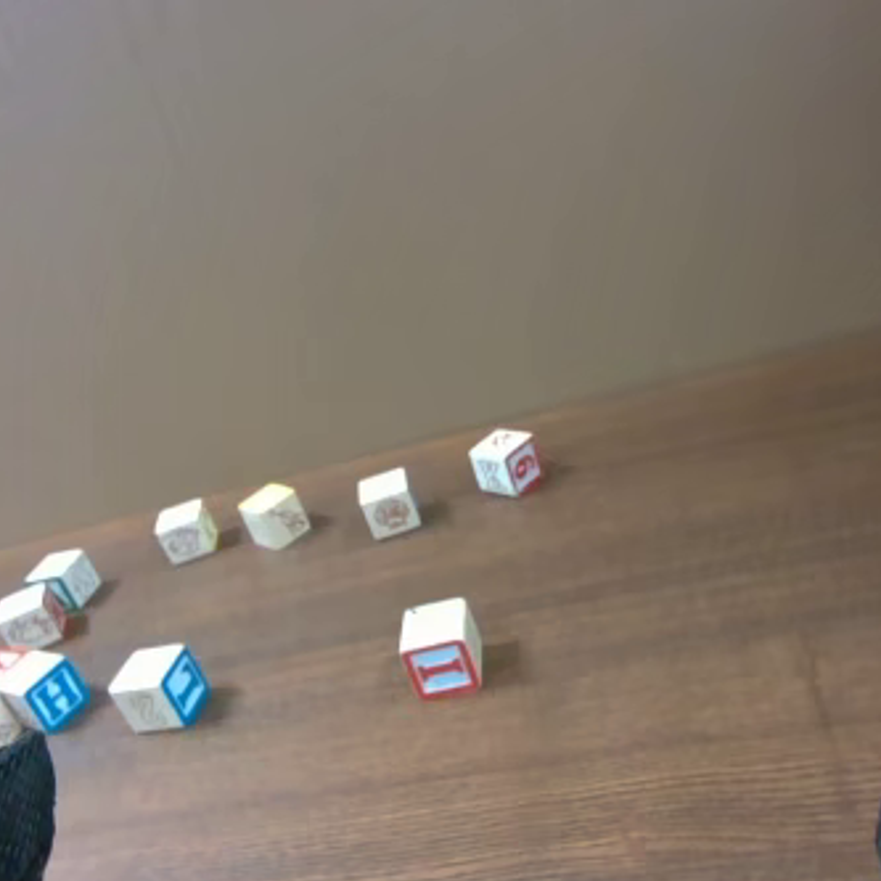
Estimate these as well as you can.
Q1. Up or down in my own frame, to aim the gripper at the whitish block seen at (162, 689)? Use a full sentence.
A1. In the end effector's frame, pointing straight at the whitish block seen at (162, 689) requires the gripper to move down.

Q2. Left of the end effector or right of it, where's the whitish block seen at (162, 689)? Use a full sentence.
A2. The side of the gripper that the whitish block seen at (162, 689) is on is the left.

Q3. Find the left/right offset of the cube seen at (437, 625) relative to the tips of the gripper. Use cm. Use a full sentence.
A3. The left/right displacement of the cube seen at (437, 625) relative to the tool tip is 1.5 centimeters to the left.

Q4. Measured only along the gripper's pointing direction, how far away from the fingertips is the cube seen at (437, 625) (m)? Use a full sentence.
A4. Moving straight along its axis, the tool tip reaches the level of the cube seen at (437, 625) after 0.248 meters.

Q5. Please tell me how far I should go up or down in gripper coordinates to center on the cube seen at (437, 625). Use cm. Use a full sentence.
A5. In the gripper's own frame, the vertical correction needed to align with the cube seen at (437, 625) is 14.9 centimeters down.

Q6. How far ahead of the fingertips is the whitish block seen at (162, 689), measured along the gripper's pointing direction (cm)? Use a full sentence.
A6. The along-axis distance from the fingertips to the whitish block seen at (162, 689) works out to 25.7 centimeters.

